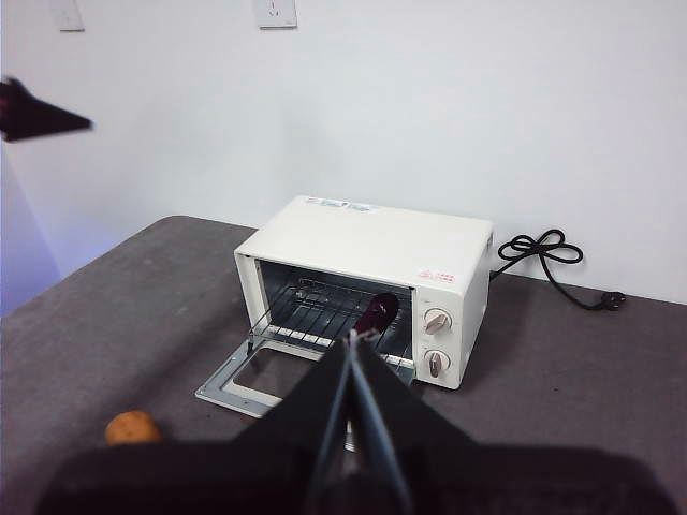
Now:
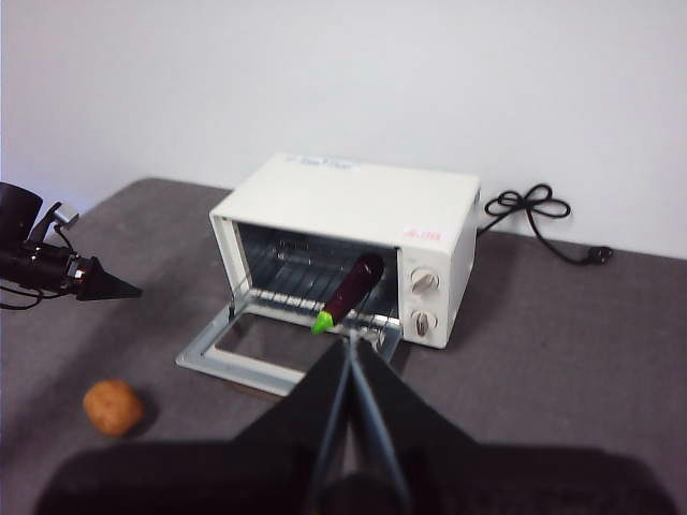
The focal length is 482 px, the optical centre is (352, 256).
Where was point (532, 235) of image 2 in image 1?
[546, 279]
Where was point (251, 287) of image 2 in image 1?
[270, 323]
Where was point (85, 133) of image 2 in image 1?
[118, 173]
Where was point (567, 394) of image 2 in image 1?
[579, 439]
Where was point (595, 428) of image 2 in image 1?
hidden
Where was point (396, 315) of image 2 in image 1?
[410, 356]
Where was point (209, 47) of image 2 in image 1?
[239, 97]
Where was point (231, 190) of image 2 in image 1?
[255, 229]
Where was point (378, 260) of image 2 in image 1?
[393, 299]
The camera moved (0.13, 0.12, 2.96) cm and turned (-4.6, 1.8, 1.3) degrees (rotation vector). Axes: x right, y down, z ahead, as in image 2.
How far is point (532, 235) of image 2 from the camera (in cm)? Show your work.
Match in image 1: (546, 279)
Lens distortion: small
With the camera's turn undone = (546, 279) rotated by (4.6, -1.8, -1.3) degrees = (529, 236)
Parallax in x = 529 - 532 = -3 px, too small to triangulate
Depth ≈ 95.8 cm
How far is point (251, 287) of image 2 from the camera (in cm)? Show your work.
Match in image 1: (270, 323)
Lens distortion: small
With the camera's turn undone = (270, 323) rotated by (4.6, -1.8, -1.3) degrees = (256, 286)
Parallax in x = 256 - 251 = 5 px, too small to triangulate
Depth ≈ 79.2 cm
